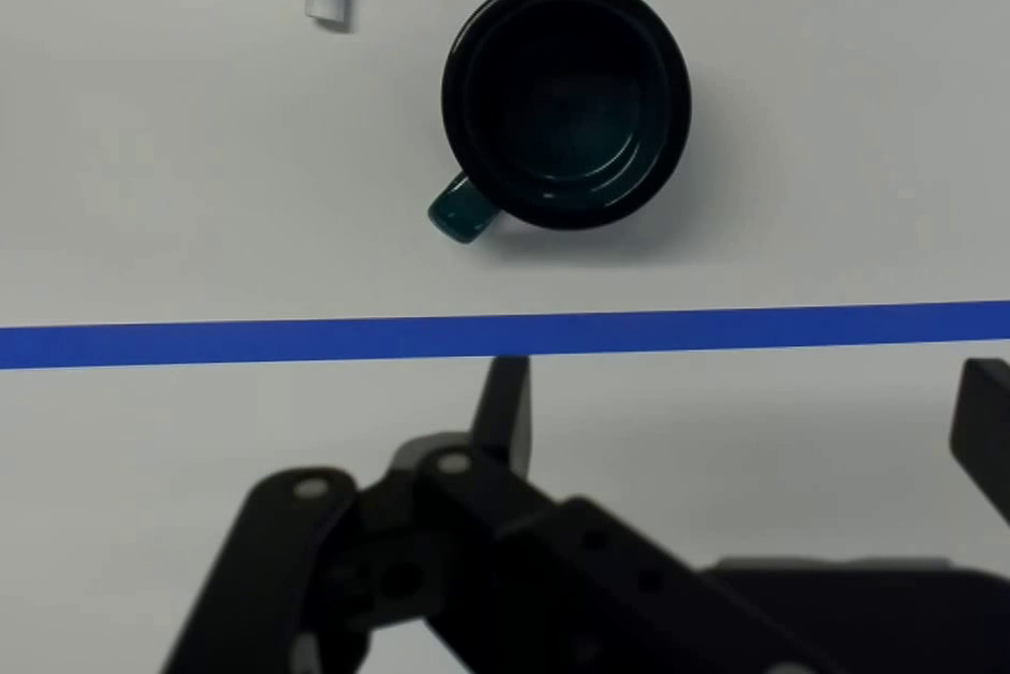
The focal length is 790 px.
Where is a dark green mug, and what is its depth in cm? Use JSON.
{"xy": [565, 78], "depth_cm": 40.0}
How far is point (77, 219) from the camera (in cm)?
41.0
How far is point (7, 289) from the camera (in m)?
0.42
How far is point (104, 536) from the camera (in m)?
0.46
